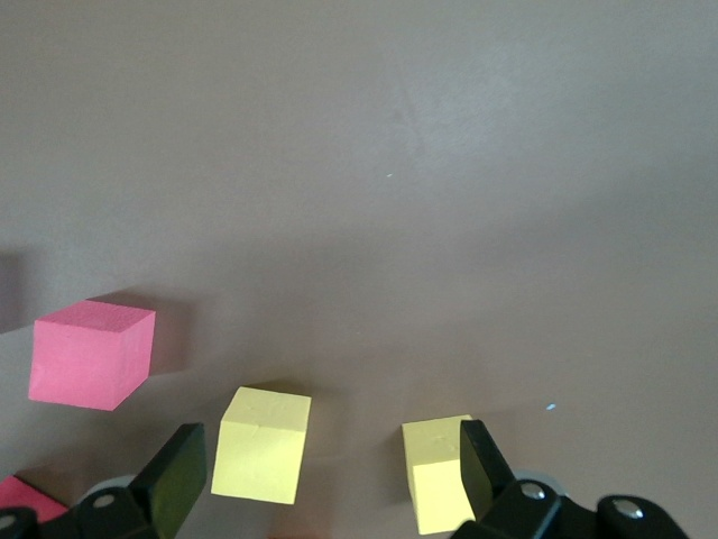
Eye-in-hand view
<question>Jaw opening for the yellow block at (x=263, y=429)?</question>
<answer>That'd be about 6.1 cm.</answer>
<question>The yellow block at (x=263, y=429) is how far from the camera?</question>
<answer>Its depth is about 31.5 cm.</answer>
